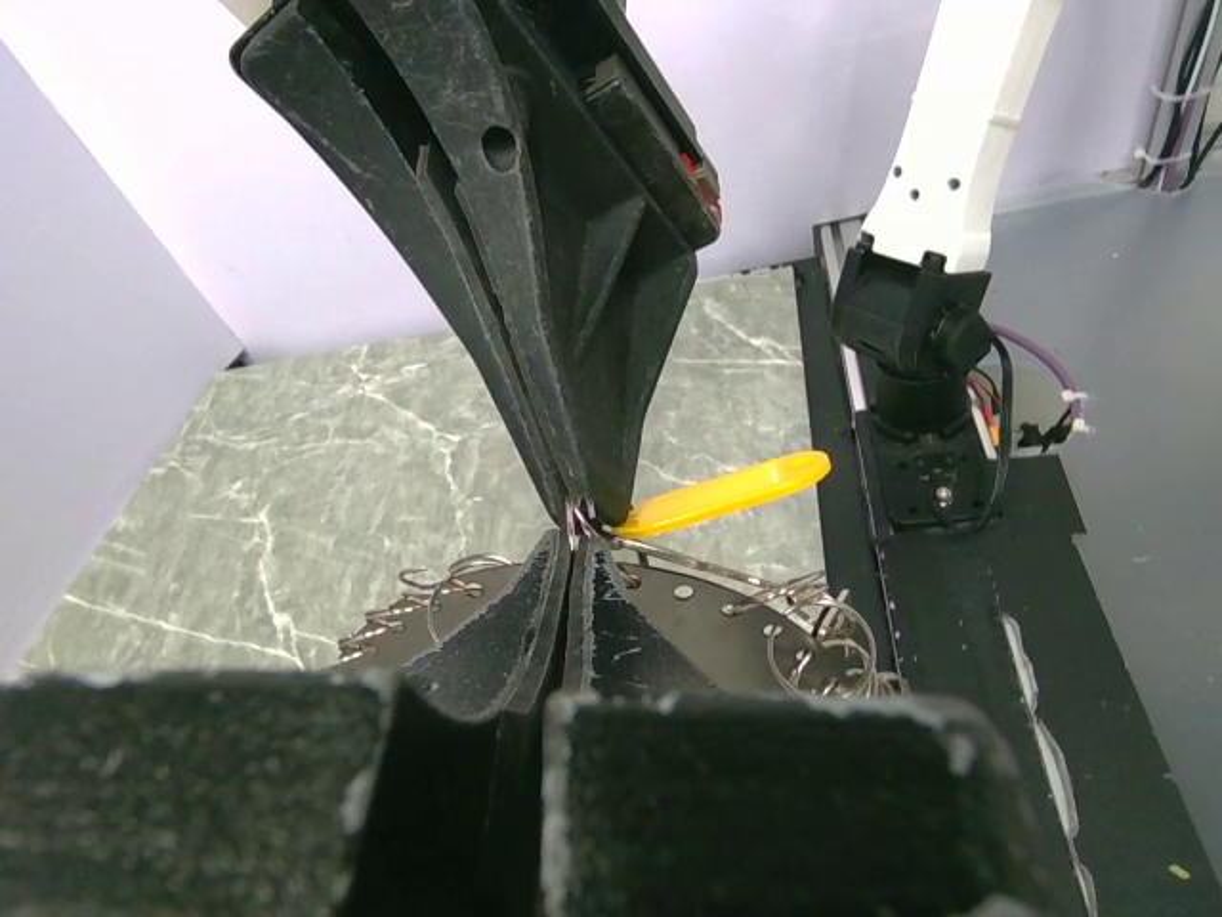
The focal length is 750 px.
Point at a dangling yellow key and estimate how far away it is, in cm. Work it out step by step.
Location: (757, 486)
Edges: (615, 529), (828, 463)
Span in pixels = √((828 - 615)² + (529 - 463)²) = 223 px
Real span ≈ 4.8 cm
Depth = focal length · real span / span in pixels = 750 · 4.8 / 223 = 16.1 cm
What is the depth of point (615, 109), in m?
0.165
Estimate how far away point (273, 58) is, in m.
0.147
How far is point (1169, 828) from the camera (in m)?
0.349
